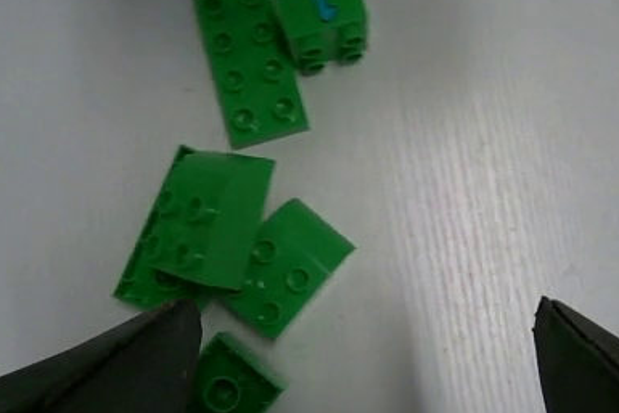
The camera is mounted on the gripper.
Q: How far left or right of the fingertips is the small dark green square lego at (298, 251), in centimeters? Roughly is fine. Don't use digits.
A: Left three centimetres.
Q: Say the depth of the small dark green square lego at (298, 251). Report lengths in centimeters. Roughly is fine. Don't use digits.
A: Twenty-three centimetres.
